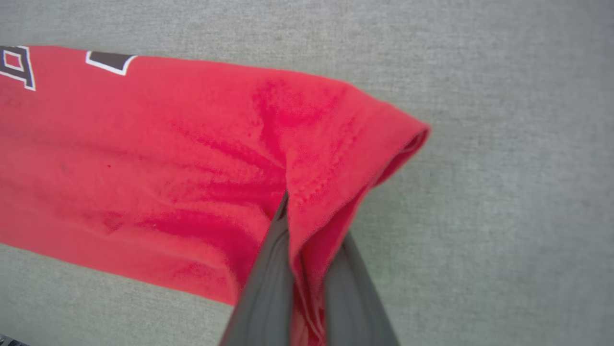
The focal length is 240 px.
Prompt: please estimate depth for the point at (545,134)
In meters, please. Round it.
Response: 0.11 m

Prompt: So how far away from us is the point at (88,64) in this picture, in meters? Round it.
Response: 0.13 m

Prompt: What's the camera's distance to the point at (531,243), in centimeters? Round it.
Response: 11 cm

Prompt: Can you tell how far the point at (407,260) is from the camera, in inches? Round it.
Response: 5 in

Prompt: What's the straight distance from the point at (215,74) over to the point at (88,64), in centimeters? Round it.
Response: 9 cm

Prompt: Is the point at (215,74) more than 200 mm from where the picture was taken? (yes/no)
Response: no

